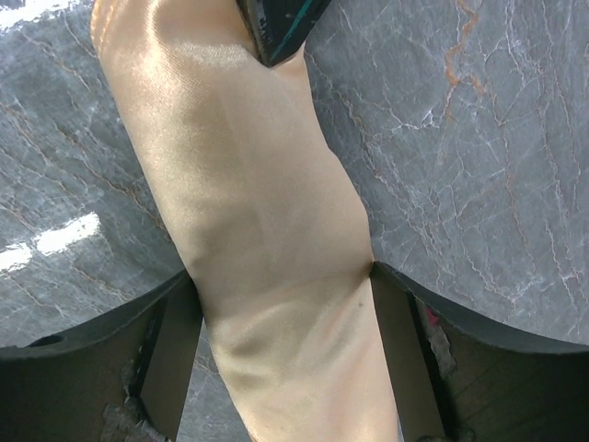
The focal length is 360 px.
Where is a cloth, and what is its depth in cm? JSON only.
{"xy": [262, 211], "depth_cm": 12.0}
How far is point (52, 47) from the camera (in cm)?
11.1
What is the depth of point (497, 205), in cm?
19.7
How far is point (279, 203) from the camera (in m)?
0.12
